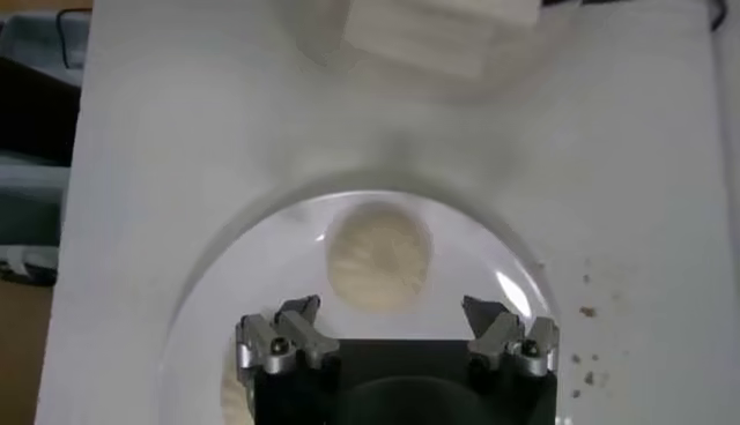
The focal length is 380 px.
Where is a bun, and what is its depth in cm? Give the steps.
Position in the image: (378, 254)
Endpoints: (379, 201), (379, 312)
Apparent size = 312 - 201 = 111 px
Real size: about 8.6 cm
Distance from the camera = focal length * real size / apparent size = 380 * 8.6 / 111 = 29.4 cm
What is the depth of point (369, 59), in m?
0.347
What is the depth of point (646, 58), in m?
0.376
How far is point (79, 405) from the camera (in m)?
0.294
